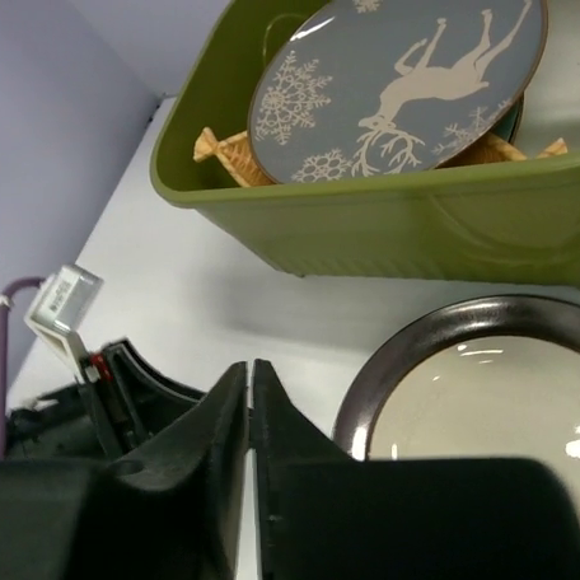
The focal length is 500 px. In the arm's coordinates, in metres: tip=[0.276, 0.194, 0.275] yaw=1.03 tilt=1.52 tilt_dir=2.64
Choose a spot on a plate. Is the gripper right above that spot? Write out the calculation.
Plate: at (383, 85)
Going straight down, the gripper lands at: (473, 530)
Offset right in the picture ~ 0.040 m (measured in the arm's xy plane; from this camera angle, the point appears left of the landing spot)
Offset up in the picture ~ 0.272 m
Picture right, in the arm's axes = (cos(yaw), sin(yaw)) = (cos(1.03), sin(1.03)) = (0.515, 0.857)
Picture up, in the arm's axes = (-sin(yaw), cos(yaw)) = (-0.857, 0.515)
Move = offset right * picture right + offset up * picture up = 0.040 * (0.515, 0.857) + 0.272 * (-0.857, 0.515) = (-0.213, 0.174) m
Target = tip + move = (0.276, 0.194) + (-0.213, 0.174) = (0.063, 0.368) m
Distance to move = sqrt((-0.213)**2 + 0.174**2) = 0.275 m
Lined up (within 0.02 m)? 0.275 >= 0.02, so no
